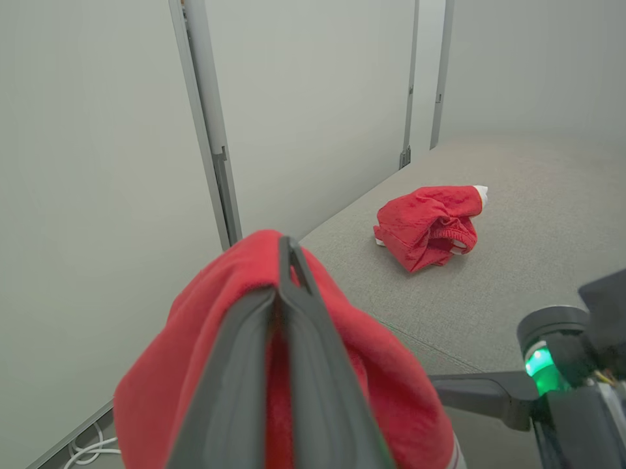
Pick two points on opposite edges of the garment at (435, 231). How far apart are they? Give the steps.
True size ≈ 12.1 cm
Opposite edges: (425, 187), (443, 265)
Size in the image = sqrt((443 - 425)^2 + (265 - 187)^2) = 80 px
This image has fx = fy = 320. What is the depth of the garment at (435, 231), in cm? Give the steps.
Depth = focal length * true size / size in the image = 320 * 12.1 / 80 = 48.4 cm
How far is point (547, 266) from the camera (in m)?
0.457
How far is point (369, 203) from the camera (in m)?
0.733
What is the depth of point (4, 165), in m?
0.443
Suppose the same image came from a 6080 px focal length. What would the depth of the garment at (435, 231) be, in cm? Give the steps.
Depth = focal length * true size / size in the image = 6080 * 12.1 / 80 = 919.6 cm
